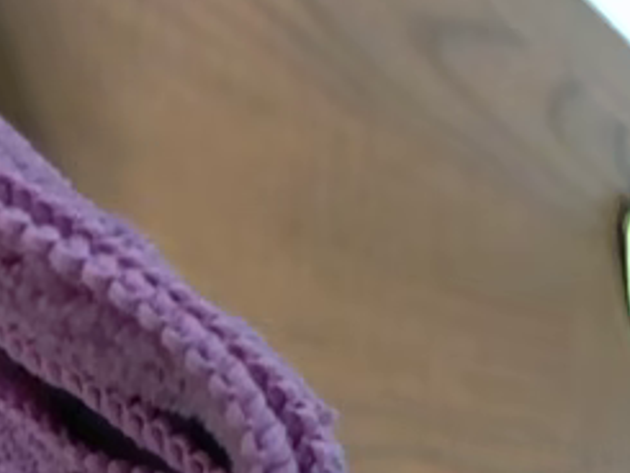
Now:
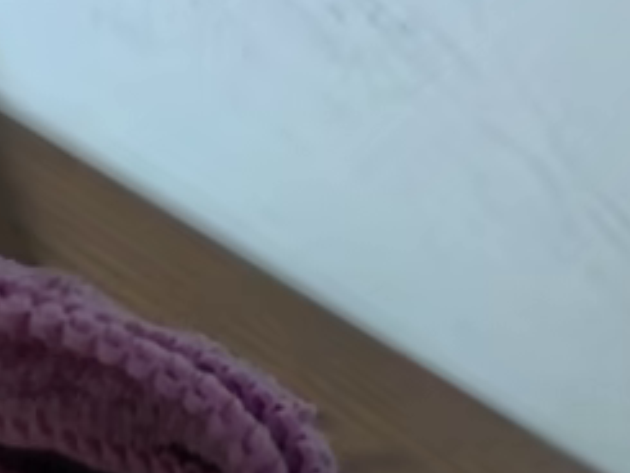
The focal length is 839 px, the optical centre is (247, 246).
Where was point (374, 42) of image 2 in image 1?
out of view
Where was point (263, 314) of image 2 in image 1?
out of view
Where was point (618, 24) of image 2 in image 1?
out of view
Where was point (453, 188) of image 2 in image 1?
out of view
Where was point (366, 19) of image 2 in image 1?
out of view
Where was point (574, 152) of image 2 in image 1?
out of view
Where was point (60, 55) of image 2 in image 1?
out of view
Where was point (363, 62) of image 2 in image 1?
out of view
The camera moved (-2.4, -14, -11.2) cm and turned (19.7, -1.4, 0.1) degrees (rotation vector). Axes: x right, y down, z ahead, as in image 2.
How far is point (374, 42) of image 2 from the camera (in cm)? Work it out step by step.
Match in image 1: out of view, so can't triangulate
Estimated depth ≈ 37.9 cm
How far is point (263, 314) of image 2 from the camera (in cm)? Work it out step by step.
Match in image 1: out of view, so can't triangulate
Estimated depth ≈ 46.8 cm
